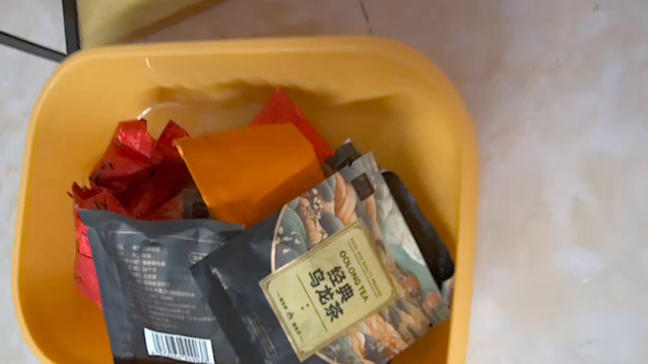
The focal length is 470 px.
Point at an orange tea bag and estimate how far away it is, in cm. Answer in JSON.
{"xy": [253, 168], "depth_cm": 21.8}
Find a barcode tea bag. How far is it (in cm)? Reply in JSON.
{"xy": [165, 335], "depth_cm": 22.9}
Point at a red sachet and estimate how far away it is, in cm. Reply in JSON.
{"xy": [281, 110], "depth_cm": 24.1}
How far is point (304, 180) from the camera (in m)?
0.220
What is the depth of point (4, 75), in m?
0.391
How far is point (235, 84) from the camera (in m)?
0.259
